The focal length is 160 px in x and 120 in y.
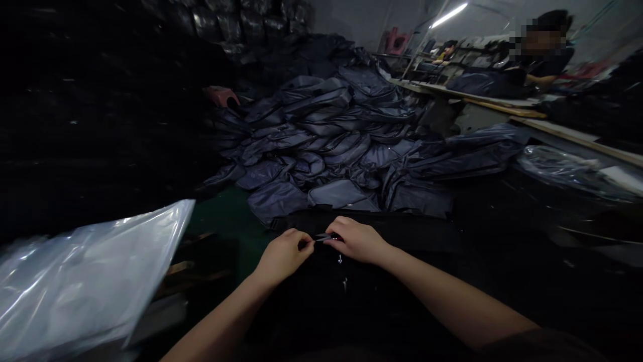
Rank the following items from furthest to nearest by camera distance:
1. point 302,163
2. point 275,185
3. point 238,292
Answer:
point 302,163, point 275,185, point 238,292

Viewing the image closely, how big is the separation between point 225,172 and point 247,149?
0.352 meters

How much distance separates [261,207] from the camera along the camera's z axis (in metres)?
0.915

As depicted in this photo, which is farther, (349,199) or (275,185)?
(275,185)

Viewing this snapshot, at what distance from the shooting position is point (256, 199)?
971 mm

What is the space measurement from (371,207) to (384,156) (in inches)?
20.64

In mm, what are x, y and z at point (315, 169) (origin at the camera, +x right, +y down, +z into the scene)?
(-71, -123, 1072)

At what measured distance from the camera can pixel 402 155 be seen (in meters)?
1.117

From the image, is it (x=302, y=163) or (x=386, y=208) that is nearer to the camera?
(x=386, y=208)

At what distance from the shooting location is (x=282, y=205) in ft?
3.135

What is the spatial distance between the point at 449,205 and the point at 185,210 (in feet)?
4.248

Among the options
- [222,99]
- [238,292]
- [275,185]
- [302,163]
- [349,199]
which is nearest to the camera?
[238,292]

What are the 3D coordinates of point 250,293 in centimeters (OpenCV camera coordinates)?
(-11.1, 21.5, 23.2)

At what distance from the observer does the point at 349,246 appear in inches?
11.23

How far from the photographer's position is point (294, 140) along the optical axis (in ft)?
3.677

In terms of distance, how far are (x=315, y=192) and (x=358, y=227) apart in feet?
2.117

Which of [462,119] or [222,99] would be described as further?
[222,99]

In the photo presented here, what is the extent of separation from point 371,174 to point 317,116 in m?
0.632

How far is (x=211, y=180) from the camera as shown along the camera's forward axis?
1.055 metres

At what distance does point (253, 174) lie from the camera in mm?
1190

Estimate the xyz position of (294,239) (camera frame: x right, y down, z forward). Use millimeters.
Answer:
(-59, 139, 296)

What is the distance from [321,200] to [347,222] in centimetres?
58.2

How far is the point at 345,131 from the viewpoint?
3.608 ft
